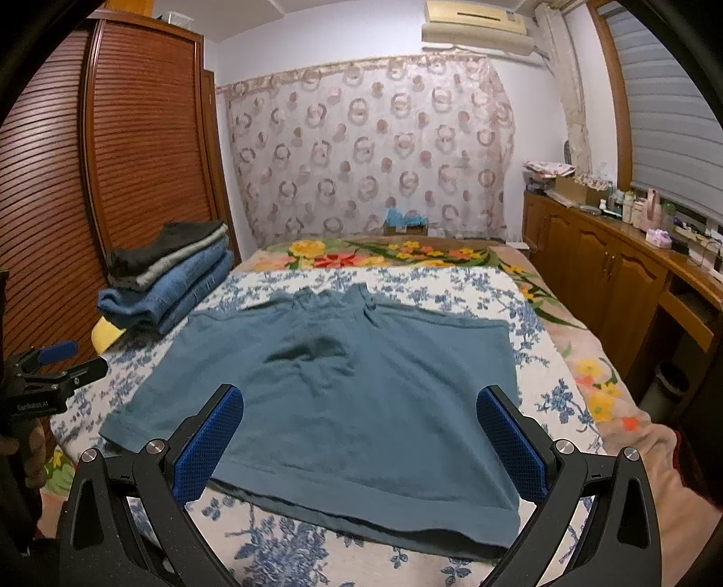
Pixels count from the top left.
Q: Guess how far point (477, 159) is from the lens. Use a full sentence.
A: The estimated depth of point (477, 159) from the camera is 168 centimeters.
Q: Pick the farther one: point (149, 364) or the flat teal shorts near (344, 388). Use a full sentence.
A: Between the flat teal shorts near (344, 388) and point (149, 364), the one that lies farther from the camera is point (149, 364).
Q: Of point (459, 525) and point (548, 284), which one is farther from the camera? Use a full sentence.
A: Of point (548, 284) and point (459, 525), the one sitting further away is point (548, 284).
